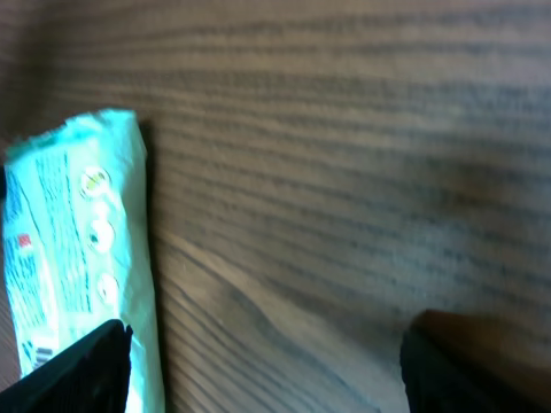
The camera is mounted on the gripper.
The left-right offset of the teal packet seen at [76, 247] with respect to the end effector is 75 mm left.
